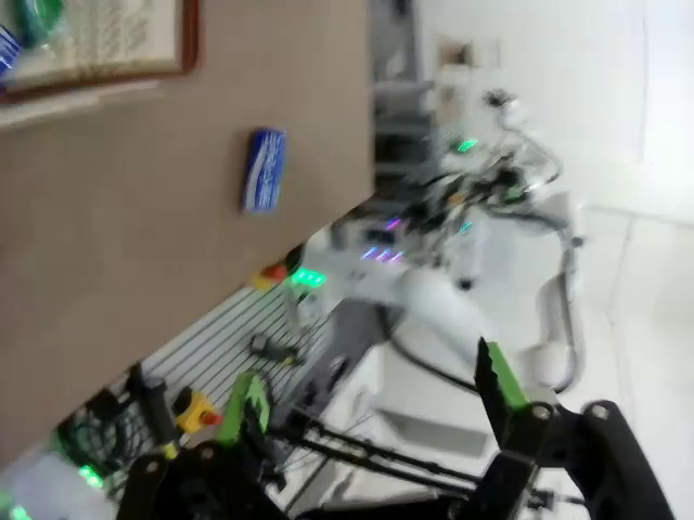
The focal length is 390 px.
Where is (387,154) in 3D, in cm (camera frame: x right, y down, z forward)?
(26.5, -76.2, 259.0)

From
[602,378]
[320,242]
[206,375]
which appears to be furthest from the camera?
[602,378]

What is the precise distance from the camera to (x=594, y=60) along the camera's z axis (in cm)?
302.4

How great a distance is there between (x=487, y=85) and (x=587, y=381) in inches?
123.56

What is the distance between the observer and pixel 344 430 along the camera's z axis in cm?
122.5

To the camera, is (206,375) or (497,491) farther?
(206,375)

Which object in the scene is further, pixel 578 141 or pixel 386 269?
pixel 578 141

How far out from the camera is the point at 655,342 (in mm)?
3383

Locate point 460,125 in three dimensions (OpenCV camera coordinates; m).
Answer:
(0.824, -1.046, 2.704)

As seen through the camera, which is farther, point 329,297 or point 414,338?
point 414,338

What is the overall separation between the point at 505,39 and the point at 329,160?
12.056 ft

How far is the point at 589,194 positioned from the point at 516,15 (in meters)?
2.052

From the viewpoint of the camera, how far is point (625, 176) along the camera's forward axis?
3407 mm

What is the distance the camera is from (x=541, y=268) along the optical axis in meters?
3.283

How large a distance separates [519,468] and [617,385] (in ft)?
13.116

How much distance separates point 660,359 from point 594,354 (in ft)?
2.754

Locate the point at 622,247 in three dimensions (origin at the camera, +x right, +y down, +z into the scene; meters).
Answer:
(3.131, -0.220, 3.738)

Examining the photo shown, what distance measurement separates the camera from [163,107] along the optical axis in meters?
0.415

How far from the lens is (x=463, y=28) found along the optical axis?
3.471 m

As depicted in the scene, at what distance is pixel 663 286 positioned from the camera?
3631 millimetres

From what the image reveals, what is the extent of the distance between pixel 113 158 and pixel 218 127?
0.177 meters

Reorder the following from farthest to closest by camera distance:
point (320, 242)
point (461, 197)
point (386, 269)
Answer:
point (461, 197) > point (320, 242) > point (386, 269)

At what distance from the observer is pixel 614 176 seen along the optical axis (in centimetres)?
346.8
